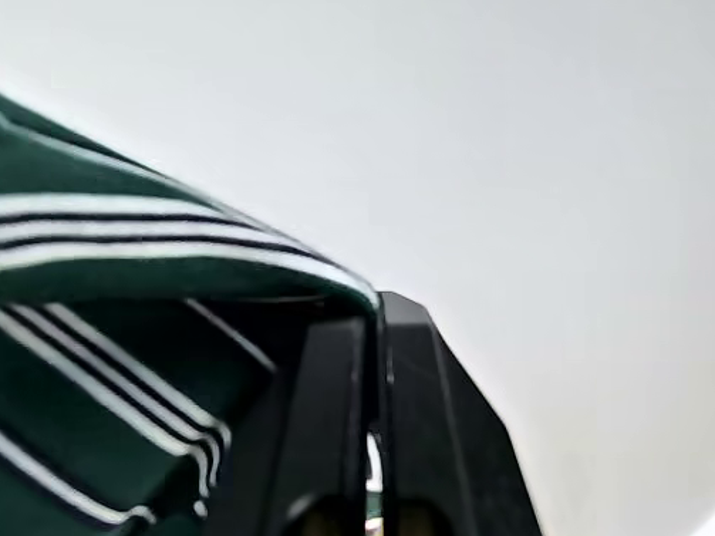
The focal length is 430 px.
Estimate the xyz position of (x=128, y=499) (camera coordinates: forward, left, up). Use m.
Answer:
(0.085, 0.047, -0.047)

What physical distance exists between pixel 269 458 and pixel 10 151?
0.08 metres

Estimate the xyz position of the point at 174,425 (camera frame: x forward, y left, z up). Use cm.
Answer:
(8.8, 3.8, -3.3)

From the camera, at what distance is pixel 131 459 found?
87 mm

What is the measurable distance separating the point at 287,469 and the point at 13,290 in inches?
2.56

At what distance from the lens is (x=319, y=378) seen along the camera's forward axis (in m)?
0.06

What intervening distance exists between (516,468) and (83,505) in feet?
0.27

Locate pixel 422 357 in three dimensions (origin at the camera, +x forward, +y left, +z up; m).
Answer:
(0.067, -0.010, -0.014)

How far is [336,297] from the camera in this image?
0.270ft

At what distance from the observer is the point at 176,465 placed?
3.43 inches

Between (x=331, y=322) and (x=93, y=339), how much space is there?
2.04 inches

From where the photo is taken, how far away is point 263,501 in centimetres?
5.2

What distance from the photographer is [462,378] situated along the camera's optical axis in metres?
0.07

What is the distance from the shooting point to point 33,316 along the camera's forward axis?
0.08m

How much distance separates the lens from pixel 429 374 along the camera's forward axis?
65mm

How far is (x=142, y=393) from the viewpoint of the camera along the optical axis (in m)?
0.09
